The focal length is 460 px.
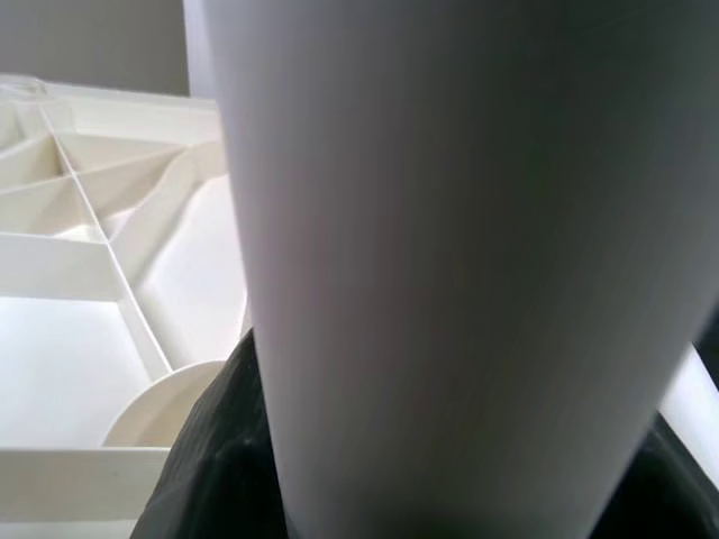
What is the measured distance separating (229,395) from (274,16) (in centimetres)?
4.7

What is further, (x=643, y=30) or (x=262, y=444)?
(x=262, y=444)

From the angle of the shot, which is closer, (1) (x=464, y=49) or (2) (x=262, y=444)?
(1) (x=464, y=49)

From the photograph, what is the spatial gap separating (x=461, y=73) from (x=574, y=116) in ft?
0.04

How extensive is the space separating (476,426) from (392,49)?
41 mm

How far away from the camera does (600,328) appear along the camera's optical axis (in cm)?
5.0

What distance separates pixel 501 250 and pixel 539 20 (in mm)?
20

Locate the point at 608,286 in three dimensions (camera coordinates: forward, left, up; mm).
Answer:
(48, -26, -2)

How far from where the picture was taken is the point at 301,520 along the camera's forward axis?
0.06m

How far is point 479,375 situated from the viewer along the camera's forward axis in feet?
0.17

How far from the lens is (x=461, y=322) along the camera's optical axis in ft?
0.16

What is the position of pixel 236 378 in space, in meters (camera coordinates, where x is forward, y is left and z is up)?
(0.064, 0.017, -0.016)

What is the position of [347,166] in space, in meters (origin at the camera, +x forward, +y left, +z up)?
(0.045, 0.001, 0.010)

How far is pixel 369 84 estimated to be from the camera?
0.04 m

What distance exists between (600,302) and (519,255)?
12 millimetres

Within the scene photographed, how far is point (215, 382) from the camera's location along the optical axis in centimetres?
6.6

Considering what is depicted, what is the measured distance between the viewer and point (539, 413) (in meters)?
0.05

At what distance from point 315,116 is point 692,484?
0.07m

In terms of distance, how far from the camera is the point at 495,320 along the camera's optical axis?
4.8cm

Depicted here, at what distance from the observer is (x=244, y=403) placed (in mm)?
62

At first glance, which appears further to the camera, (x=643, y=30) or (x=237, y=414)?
(x=237, y=414)
